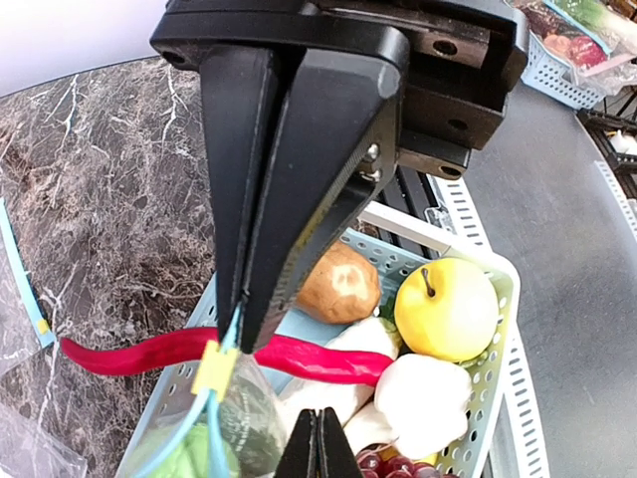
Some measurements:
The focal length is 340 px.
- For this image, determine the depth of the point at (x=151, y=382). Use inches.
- About 9.9 inches.
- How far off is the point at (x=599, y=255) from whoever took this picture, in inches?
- Approximately 13.9 inches.
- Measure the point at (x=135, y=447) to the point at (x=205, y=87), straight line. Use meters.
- I'd say 0.198 meters.
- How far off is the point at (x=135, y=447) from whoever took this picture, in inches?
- It's 6.3 inches away.
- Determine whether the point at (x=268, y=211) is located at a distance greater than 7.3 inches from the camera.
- No
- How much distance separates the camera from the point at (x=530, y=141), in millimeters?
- Roughly 436 millimeters.
